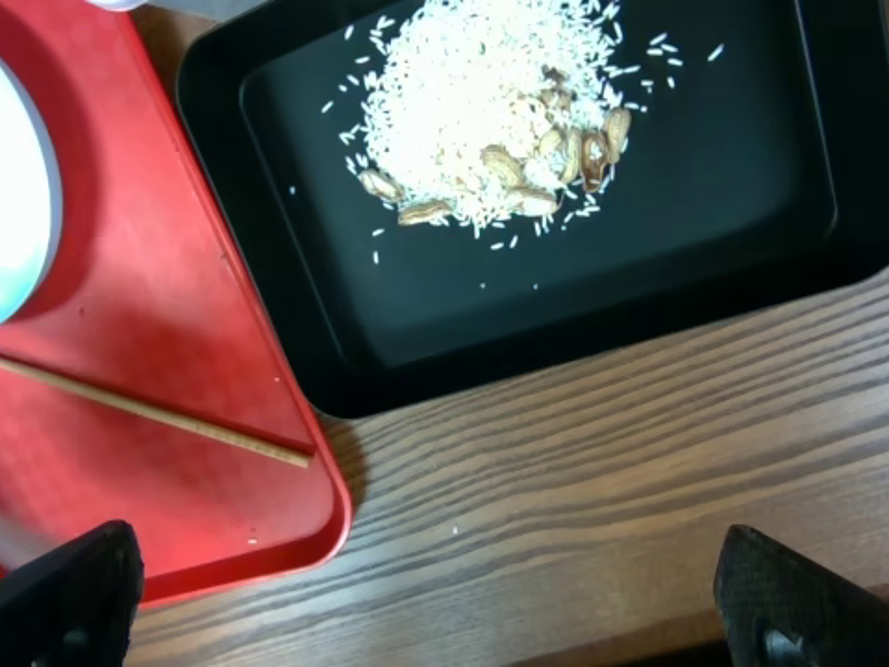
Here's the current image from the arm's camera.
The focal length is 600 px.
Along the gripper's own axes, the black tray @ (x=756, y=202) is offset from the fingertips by 14.7 centimeters right, 1.2 centimeters up and 19.8 centimeters forward.
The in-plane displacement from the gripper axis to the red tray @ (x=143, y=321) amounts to 16.6 centimeters left and 6.7 centimeters down.
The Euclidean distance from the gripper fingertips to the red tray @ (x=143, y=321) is 30.2 centimeters.
